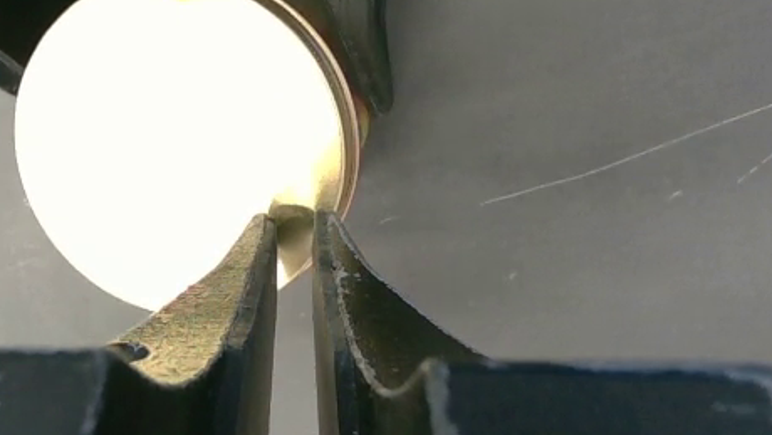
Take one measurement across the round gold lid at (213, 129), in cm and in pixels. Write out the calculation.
Real size ≈ 8.4 cm
Opposite edges: (18, 168), (353, 102)
Apparent size = √((353 − 18)² + (168 − 102)²) = 341 px
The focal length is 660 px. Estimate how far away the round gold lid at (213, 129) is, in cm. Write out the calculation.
Depth = focal length × real size / apparent size = 660 × 8.4 / 341 = 16.3 cm
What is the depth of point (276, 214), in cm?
15.1
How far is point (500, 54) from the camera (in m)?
0.197
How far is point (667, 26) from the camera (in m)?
0.185
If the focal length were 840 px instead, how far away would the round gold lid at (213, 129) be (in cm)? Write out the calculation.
Depth = focal length × real size / apparent size = 840 × 8.4 / 341 = 20.7 cm
